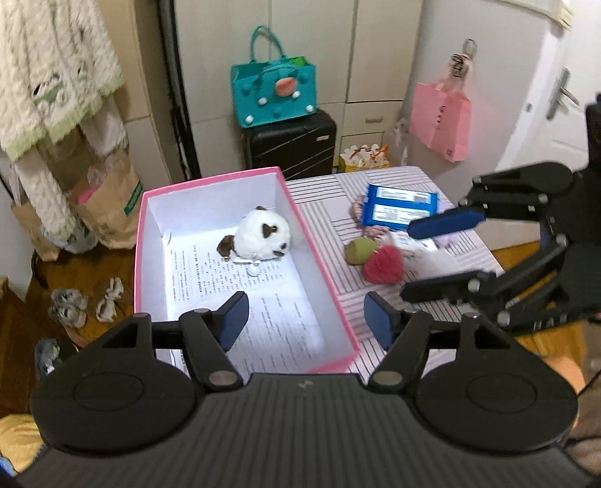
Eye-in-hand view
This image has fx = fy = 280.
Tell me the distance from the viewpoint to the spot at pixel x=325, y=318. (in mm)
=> 313 millimeters
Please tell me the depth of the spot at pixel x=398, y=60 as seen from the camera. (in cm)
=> 108.5 centimeters
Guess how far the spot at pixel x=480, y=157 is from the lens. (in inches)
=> 35.2 inches
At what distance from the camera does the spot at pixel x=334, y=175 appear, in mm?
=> 574 millimeters
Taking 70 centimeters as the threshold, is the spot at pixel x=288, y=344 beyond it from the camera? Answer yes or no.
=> no
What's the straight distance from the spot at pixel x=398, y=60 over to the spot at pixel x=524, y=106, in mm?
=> 661 millimeters
